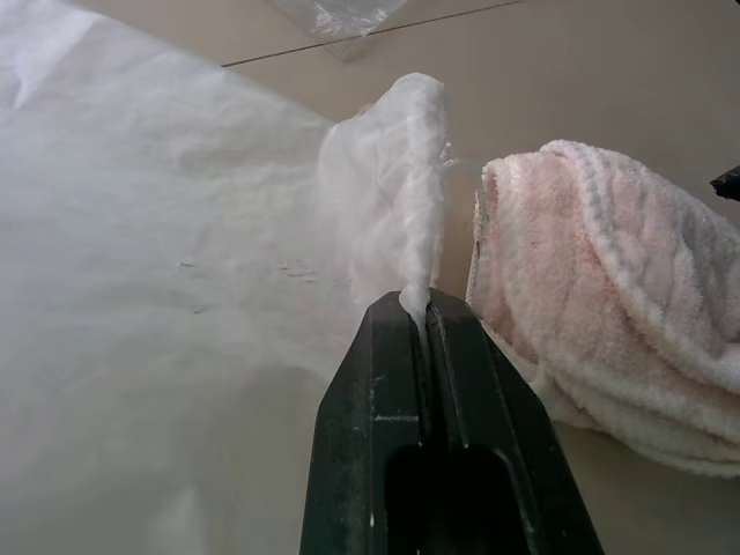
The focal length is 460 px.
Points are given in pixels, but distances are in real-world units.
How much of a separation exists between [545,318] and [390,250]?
6.5 cm

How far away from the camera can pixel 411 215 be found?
9.7cm

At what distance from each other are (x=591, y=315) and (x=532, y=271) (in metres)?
0.02

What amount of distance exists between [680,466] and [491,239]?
0.331ft

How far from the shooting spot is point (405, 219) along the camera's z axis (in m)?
0.10

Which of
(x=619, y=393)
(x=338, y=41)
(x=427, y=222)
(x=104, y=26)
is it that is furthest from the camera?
(x=338, y=41)

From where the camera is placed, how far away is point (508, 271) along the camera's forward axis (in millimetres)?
151

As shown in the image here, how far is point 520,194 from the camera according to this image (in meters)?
0.16

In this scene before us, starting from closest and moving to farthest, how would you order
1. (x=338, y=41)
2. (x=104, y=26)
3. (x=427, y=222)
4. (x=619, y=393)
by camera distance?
1. (x=427, y=222)
2. (x=619, y=393)
3. (x=104, y=26)
4. (x=338, y=41)

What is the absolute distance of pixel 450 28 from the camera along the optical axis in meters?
0.31

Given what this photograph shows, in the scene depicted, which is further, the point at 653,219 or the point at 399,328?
the point at 653,219

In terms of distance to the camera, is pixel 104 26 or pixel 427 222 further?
pixel 104 26

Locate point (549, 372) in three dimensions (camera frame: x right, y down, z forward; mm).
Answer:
(58, 30, 146)

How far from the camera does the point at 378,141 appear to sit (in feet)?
0.40

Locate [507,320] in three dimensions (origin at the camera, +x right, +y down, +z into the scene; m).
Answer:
(0.046, 0.014, 0.152)

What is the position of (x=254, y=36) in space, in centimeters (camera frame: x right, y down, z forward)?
(-6.1, -12.9, 24.0)

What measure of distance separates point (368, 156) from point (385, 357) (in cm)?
8.1

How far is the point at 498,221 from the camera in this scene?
0.16 meters

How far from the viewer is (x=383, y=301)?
87 millimetres

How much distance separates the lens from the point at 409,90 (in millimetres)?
115

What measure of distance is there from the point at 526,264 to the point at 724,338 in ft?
0.23

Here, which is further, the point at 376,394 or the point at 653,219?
the point at 653,219
